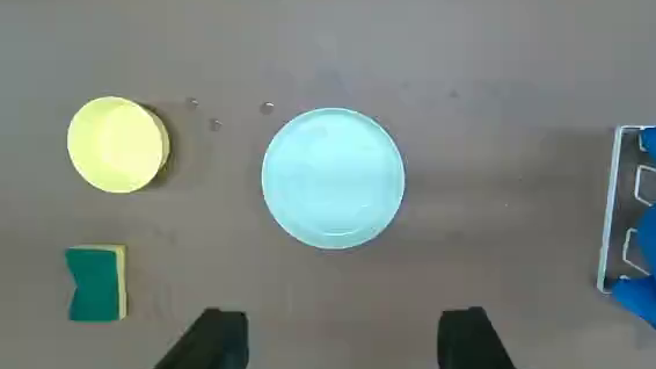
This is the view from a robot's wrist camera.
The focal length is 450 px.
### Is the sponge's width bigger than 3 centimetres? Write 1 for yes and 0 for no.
1

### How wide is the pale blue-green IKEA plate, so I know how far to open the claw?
18.3 centimetres

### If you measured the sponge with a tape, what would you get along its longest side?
10.9 centimetres

